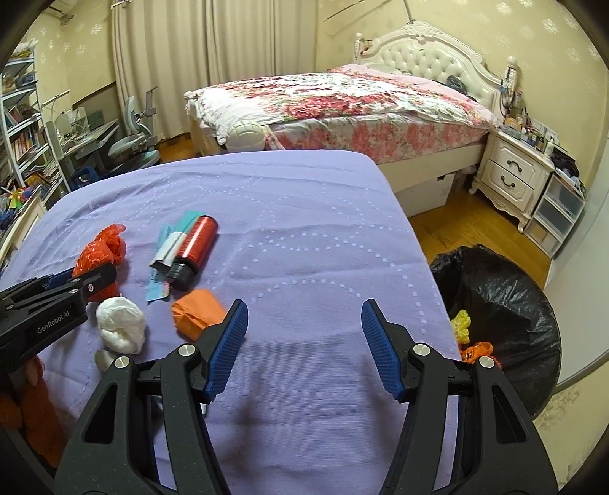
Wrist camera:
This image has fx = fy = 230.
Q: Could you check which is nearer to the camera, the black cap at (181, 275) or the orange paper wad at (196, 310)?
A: orange paper wad
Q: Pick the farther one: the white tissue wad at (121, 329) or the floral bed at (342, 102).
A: floral bed
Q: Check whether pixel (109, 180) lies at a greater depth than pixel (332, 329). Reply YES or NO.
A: YES
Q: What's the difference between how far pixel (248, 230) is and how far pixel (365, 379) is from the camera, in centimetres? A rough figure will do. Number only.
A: 10
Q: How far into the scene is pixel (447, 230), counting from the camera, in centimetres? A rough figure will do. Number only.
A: 116
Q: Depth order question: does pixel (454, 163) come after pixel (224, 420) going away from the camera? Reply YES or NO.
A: YES
